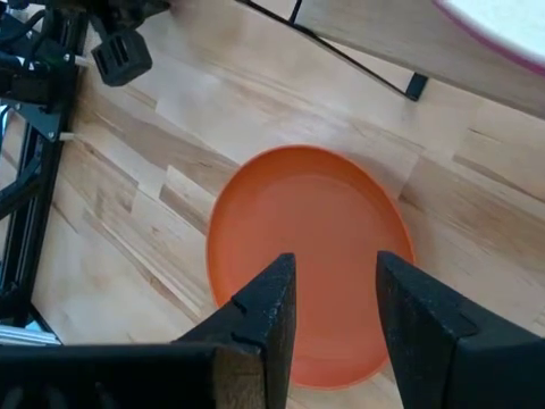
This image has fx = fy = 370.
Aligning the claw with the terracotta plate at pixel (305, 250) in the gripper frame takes 0.007m left and 0.093m down.
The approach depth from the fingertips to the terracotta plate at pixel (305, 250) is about 0.192m.
